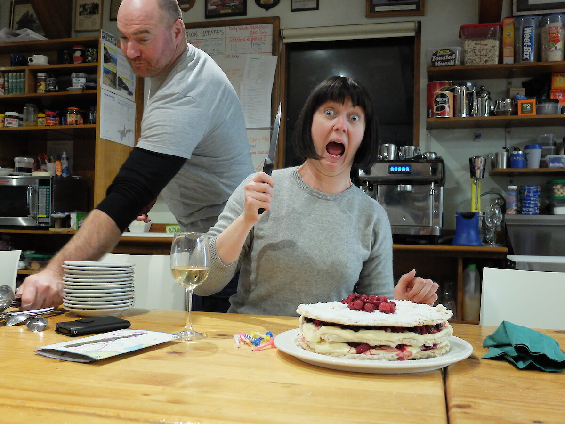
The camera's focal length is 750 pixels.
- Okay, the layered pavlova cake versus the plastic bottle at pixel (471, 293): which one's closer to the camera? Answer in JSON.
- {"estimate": "layered pavlova cake"}
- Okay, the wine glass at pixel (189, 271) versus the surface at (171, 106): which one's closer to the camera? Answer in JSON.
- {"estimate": "wine glass at pixel (189, 271)"}
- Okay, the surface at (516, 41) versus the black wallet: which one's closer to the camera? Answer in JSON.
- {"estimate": "black wallet"}
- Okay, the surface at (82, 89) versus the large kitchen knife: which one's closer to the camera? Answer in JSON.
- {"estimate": "large kitchen knife"}
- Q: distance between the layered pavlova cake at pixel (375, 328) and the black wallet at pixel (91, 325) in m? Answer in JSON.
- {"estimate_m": 0.56}
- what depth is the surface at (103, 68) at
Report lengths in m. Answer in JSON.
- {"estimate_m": 4.03}
